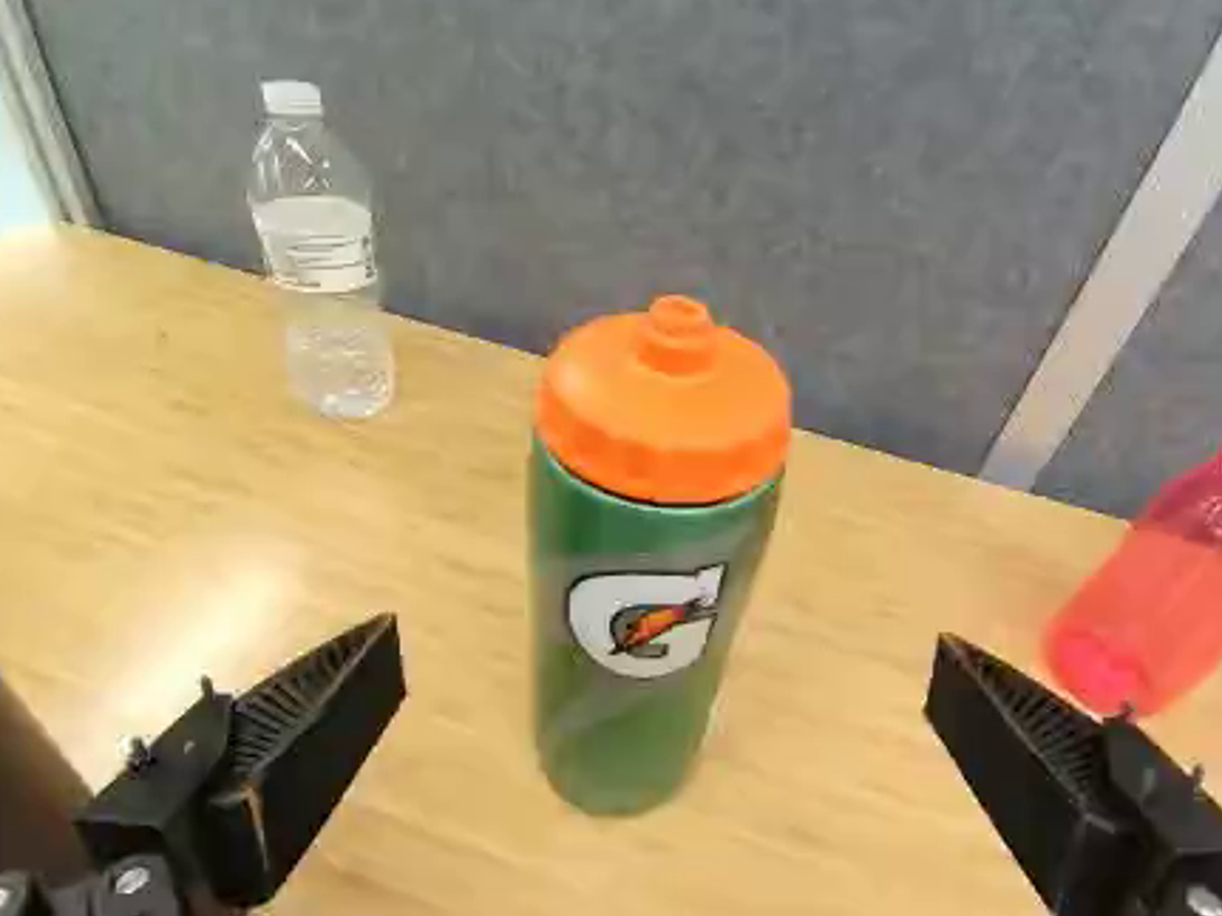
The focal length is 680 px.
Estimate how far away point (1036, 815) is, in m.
0.13
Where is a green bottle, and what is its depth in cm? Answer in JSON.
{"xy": [659, 446], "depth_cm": 16.2}
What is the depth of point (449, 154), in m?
0.51
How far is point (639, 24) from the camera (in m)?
0.42
